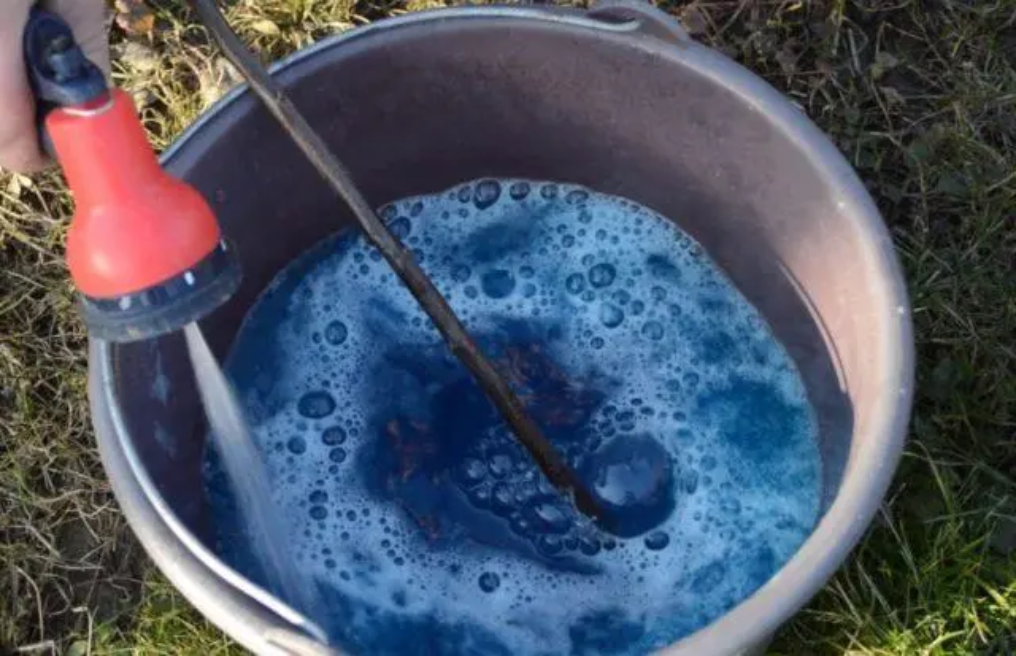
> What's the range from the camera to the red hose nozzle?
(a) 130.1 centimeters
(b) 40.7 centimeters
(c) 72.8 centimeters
(c)
